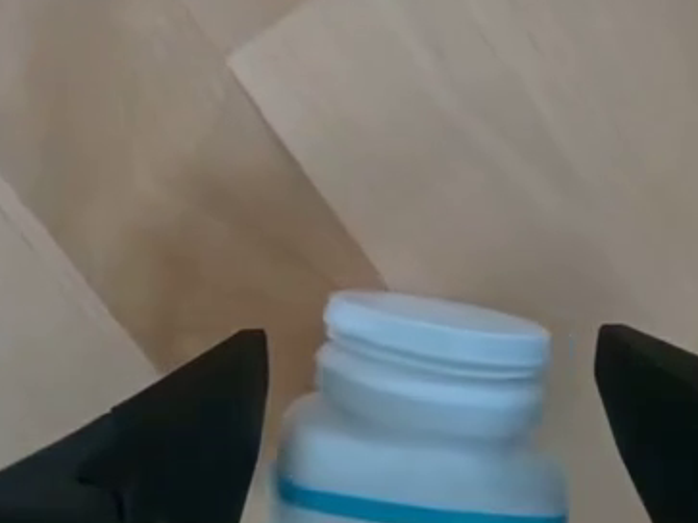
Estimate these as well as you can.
- What's farther from the viewpoint: the white bottle at <423, 464> or the surface at <489, 68>? Use a full sentence.
- Out of the white bottle at <423, 464> and the surface at <489, 68>, the one further from the camera is the surface at <489, 68>.
- What's farther from the viewpoint: the surface at <391, 472> or the surface at <645, 308>? Use a full sentence.
- Out of the surface at <391, 472> and the surface at <645, 308>, the one further from the camera is the surface at <645, 308>.
- What's farther from the viewpoint: the surface at <618, 154> or the surface at <83, 452>? Use a full sentence.
- Out of the surface at <618, 154> and the surface at <83, 452>, the one further from the camera is the surface at <618, 154>.
- How far from the camera would you say the surface at <16, 181> is? A rough figure will do. Use a full sentence.
- The z-distance from the camera to the surface at <16, 181> is 0.12m.
- what is distance of the surface at <324, 189> to the camera
A rough figure will do. Use a full sentence.
- The scene depth at the surface at <324, 189> is 0.13m.
- What's the distance between the white bottle at <423, 464> and the surface at <16, 181>? A rough figure will do. Use a full sentence.
- A straight line from the white bottle at <423, 464> to the surface at <16, 181> would be 0.09m long.
